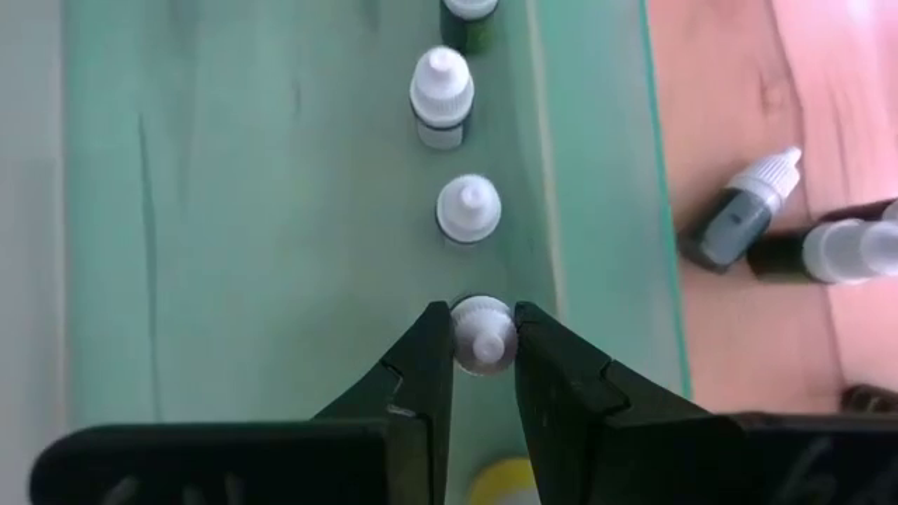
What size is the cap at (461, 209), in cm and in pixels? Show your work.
Actual size ≈ 1.7 cm
Opposite edges: (437, 209), (500, 209)
Size in pixels = 500 - 437 = 63 px
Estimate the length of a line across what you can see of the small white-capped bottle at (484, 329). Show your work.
Actual size ≈ 1.8 cm
Opposite edges: (482, 297), (488, 374)
Size in pixels = √((488 - 482)² + (374 - 297)²) = 77 px
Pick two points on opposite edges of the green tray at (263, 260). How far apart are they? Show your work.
Actual size ≈ 20.8 cm
Opposite edges: (65, 213), (666, 194)
Size in pixels = √((666 - 65)² + (213 - 194)²) = 601 px
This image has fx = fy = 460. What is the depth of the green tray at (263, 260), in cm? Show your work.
Distance from the camera = focal length × actual size / size in pixels = 460 × 20.8 / 601 = 15.9 cm
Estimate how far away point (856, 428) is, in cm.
3.6
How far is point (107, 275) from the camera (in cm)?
15.5
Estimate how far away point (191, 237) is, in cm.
15.6
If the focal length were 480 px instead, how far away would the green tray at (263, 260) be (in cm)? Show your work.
Distance from the camera = focal length × actual size / size in pixels = 480 × 20.8 / 601 = 16.6 cm
